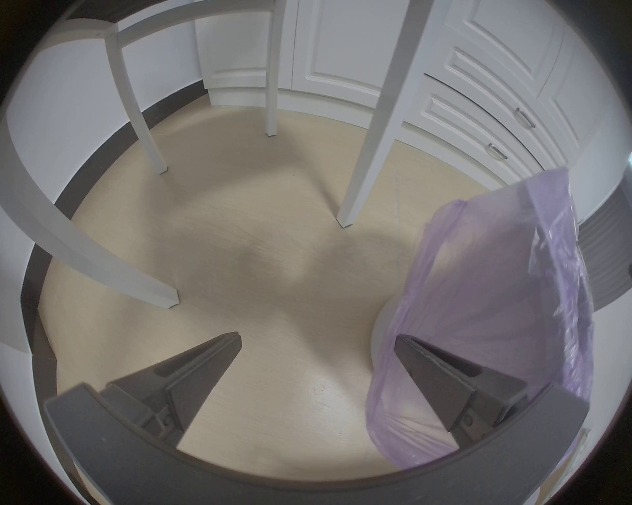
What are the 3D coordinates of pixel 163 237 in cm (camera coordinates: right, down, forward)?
(-29.5, -3.0, 26.2)

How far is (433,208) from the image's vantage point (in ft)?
1.279

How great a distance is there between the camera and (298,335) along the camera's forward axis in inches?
8.97

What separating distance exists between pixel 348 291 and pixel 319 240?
0.101 meters

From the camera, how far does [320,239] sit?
30.1 centimetres

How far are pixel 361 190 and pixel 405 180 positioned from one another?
11.47 inches

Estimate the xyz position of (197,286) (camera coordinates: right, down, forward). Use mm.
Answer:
(-188, 53, 236)

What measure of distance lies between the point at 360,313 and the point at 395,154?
52.3 cm

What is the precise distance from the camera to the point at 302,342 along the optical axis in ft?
0.736

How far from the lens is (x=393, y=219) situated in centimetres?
34.8

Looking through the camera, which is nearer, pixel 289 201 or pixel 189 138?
pixel 289 201

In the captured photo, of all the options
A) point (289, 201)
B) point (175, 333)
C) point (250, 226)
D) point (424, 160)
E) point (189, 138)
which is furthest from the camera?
point (424, 160)

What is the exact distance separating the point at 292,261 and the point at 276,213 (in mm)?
102

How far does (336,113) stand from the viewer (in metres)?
0.518

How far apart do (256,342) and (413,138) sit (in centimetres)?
77.9

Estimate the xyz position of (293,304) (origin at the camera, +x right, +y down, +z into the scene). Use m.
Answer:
(-0.032, 0.076, 0.246)

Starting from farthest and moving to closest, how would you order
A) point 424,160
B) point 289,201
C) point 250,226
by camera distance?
1. point 424,160
2. point 289,201
3. point 250,226

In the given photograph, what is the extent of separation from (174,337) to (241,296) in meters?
0.129

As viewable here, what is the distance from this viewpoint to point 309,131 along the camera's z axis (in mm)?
474

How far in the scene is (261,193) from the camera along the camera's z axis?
33.2 centimetres

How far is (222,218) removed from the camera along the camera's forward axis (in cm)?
29.6

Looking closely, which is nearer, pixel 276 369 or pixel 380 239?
pixel 276 369

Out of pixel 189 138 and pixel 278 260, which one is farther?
pixel 189 138
